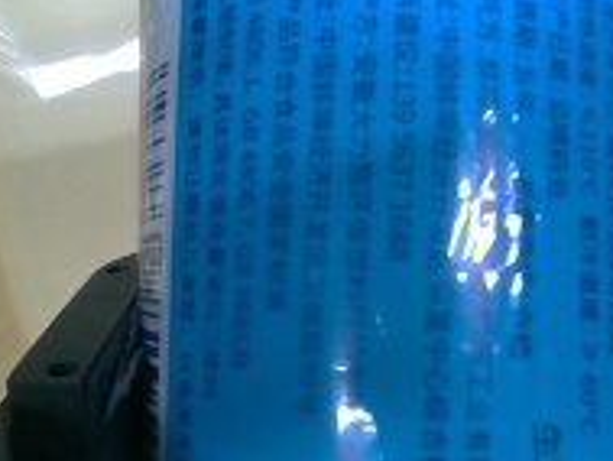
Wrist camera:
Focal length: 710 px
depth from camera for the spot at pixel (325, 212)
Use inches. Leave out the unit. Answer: 2.5
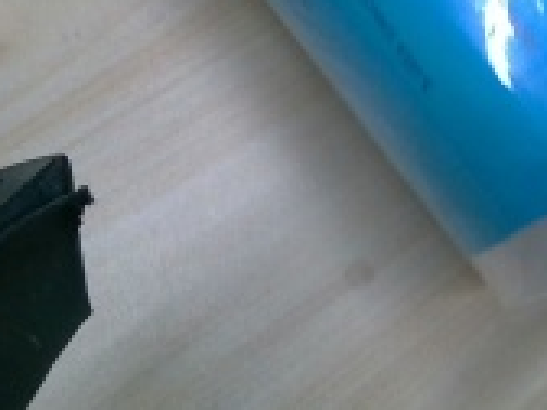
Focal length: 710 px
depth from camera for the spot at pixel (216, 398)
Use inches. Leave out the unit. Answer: 5.7
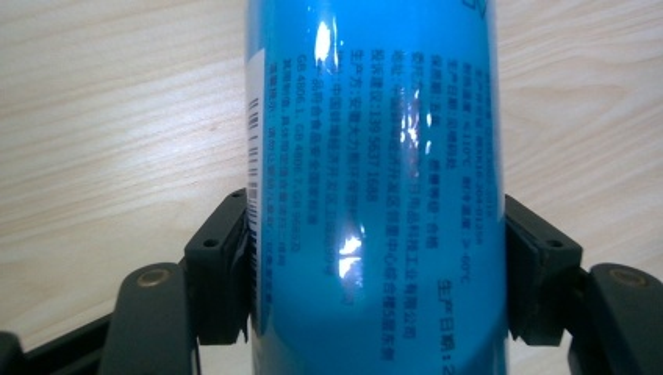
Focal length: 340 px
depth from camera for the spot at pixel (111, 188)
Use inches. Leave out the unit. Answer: 6.1
